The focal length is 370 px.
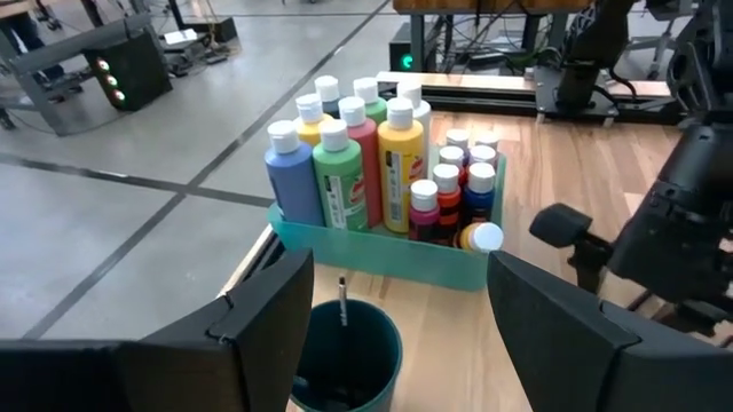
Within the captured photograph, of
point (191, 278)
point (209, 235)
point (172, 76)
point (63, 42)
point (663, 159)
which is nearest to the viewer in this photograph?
point (663, 159)

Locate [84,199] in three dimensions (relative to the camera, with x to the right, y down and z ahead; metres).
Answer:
(-1.577, -0.052, 2.032)

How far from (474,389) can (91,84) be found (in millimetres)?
4082

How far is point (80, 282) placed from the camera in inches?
61.66

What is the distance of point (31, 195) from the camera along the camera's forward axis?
2.10 meters

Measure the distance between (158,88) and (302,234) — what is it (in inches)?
126.60

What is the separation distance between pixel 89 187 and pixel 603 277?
2.56 m

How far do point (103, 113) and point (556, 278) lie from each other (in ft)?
11.71

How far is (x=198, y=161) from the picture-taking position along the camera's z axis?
2.23m

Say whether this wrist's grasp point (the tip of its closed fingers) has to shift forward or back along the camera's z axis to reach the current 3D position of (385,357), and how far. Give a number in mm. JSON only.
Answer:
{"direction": "forward", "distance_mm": 164}

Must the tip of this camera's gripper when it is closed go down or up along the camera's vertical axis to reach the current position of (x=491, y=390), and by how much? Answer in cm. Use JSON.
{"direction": "down", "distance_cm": 13.6}

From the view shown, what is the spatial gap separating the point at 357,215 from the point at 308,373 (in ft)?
0.59

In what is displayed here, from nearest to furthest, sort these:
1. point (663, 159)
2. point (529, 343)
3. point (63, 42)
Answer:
point (529, 343) < point (663, 159) < point (63, 42)

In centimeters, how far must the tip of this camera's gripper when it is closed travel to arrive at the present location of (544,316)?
4.2

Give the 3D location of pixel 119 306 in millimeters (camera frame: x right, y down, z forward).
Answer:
(-987, 385, 1454)

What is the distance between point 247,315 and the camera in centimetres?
6.7

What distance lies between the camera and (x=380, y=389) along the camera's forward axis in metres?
0.30

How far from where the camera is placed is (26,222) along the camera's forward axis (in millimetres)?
1908

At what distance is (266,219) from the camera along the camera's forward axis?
178.1cm

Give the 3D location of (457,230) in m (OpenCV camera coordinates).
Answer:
(0.099, 0.024, 0.414)

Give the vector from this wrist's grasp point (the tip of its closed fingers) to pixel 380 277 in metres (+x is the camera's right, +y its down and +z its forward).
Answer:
(0.003, 0.058, 0.309)

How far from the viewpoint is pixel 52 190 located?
2.12 meters

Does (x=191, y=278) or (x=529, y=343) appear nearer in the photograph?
(x=529, y=343)

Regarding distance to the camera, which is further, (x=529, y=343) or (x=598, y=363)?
(x=529, y=343)

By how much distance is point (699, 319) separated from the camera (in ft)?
0.88

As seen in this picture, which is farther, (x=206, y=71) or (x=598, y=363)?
(x=206, y=71)

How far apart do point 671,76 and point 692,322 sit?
19.2cm
